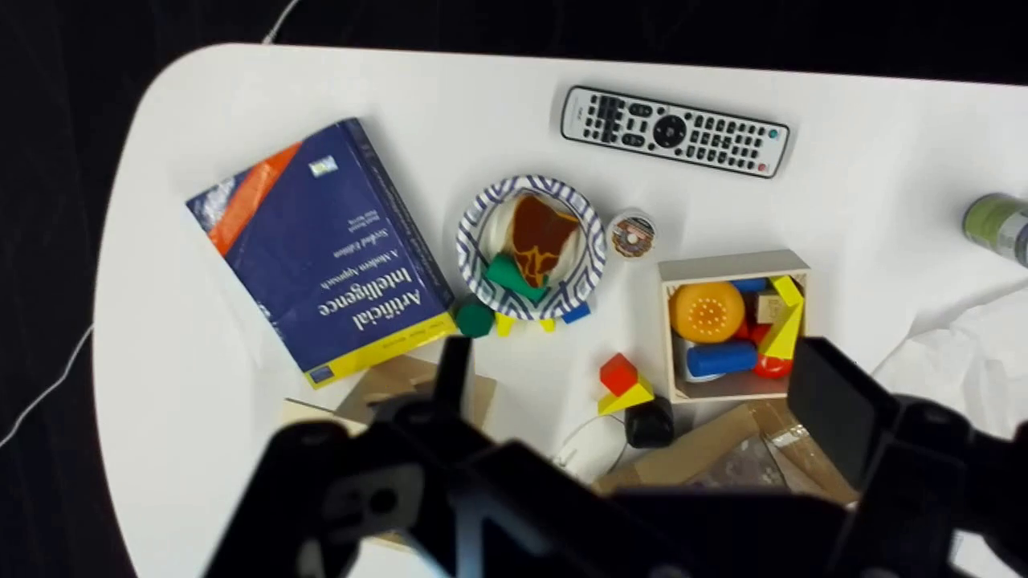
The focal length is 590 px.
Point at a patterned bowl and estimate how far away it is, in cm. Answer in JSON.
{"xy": [565, 295], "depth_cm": 60.0}
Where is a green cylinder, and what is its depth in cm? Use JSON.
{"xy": [997, 213], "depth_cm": 51.4}
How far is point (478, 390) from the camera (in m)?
0.663
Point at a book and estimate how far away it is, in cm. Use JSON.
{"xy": [305, 221], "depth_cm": 59.3}
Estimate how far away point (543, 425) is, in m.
0.696
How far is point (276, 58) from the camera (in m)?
0.595
